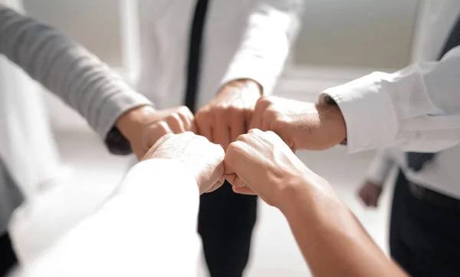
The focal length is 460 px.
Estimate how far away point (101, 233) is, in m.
0.462
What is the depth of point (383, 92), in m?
0.681
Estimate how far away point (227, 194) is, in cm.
91.3
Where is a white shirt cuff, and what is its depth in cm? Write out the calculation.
Pixel: (366, 112)
Edges: (354, 80), (378, 146)
Span in pixels = sqrt((378 - 354)**2 + (146 - 80)**2) = 70 px
Real span ~ 10.5 cm
Depth = focal length * real span / span in pixels = 460 * 10.5 / 70 = 69.0 cm
